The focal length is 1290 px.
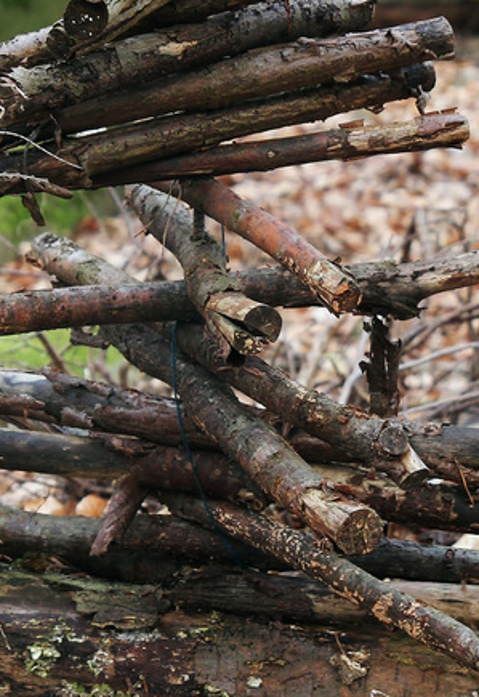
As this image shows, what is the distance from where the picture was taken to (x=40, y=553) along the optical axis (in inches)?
140

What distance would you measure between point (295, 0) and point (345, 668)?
1.61 m

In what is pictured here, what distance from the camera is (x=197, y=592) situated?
337 cm

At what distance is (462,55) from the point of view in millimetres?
10059

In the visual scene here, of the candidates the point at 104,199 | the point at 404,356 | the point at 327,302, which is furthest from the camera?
the point at 104,199

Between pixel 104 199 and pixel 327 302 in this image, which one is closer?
pixel 327 302

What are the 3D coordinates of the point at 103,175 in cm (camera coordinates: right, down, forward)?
(-34, -43, 317)

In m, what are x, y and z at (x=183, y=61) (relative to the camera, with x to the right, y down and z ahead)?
(-0.13, -0.68, 3.02)

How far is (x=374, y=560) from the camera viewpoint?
3.36 meters

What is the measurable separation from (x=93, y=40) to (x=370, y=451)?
3.67 ft

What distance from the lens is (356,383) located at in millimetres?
4717

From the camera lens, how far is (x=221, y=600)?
3.34 metres

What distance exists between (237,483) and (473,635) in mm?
726

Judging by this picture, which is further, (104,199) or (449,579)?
(104,199)

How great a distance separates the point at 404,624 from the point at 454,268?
81 cm

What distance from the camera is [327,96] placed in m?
3.13

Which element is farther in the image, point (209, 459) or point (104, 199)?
point (104, 199)

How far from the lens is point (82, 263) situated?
11.8 feet

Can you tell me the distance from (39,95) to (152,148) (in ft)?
1.05

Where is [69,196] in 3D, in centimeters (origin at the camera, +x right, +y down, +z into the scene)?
(-41, -37, 308)

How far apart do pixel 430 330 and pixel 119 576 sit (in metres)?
1.98

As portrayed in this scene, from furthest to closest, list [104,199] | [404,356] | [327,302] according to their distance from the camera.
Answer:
[104,199]
[404,356]
[327,302]

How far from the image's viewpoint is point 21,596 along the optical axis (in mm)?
3381
